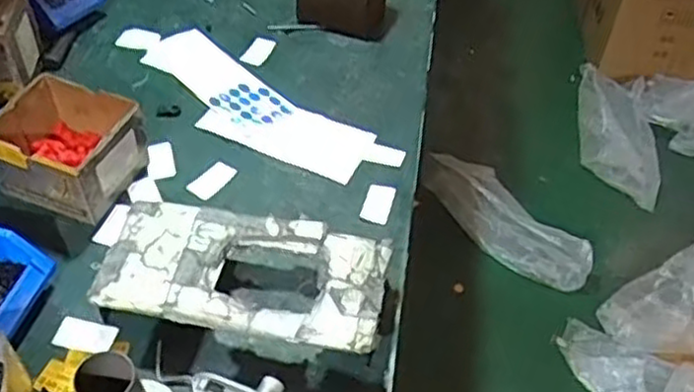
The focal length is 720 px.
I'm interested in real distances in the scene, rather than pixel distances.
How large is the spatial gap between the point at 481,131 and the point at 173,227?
1415 millimetres

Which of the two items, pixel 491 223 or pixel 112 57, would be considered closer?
pixel 112 57

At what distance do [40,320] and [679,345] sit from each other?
4.483ft

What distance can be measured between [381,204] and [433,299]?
2.675ft

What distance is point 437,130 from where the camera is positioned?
2.10 metres

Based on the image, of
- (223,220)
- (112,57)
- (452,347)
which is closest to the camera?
(223,220)

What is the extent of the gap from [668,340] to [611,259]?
15.04 inches

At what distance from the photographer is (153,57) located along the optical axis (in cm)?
111.7

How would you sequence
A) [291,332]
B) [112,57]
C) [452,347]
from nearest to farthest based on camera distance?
[291,332]
[112,57]
[452,347]

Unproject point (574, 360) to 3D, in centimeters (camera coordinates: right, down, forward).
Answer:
(51.5, 37.3, 162.7)

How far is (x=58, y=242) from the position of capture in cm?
90.0

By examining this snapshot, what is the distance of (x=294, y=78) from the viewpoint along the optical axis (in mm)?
1108

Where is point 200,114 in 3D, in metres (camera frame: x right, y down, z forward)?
(-0.213, -0.119, 1.052)

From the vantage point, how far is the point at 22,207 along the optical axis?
3.040 feet

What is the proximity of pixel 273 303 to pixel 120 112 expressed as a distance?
32.3 cm

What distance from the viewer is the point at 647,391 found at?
1.54 meters

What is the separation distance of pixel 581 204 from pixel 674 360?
53.5 cm

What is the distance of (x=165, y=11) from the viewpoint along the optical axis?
1.18 meters

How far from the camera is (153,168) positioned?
98.1 cm

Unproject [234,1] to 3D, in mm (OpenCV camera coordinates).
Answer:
(-191, -328, 1215)

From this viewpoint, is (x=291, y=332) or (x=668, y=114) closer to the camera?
(x=291, y=332)

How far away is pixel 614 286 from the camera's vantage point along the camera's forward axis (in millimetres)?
1761

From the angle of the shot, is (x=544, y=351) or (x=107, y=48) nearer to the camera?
(x=107, y=48)
